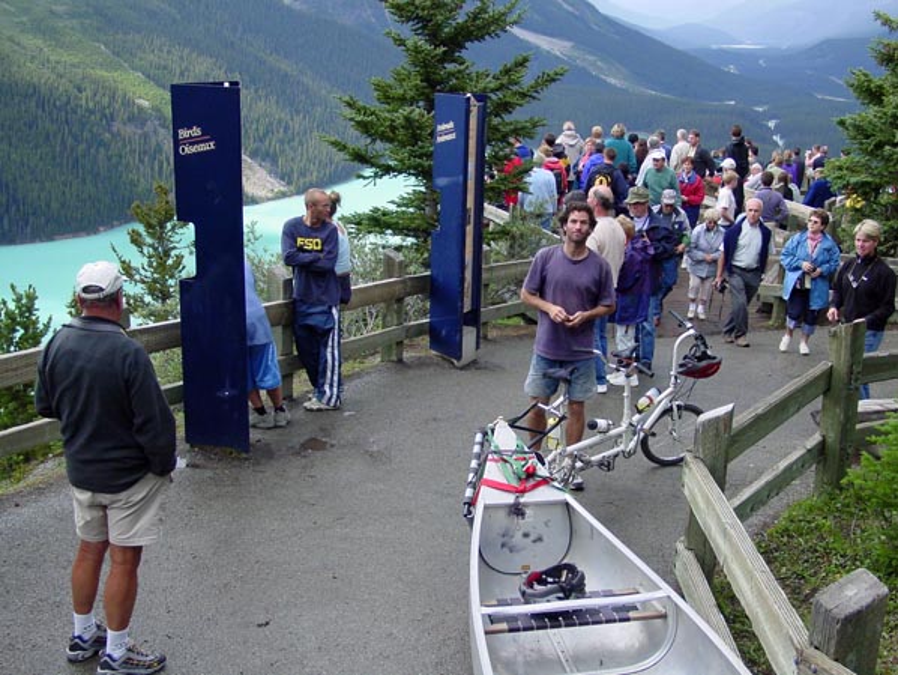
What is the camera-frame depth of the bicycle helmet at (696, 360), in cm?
703.5
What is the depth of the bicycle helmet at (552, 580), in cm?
482.4
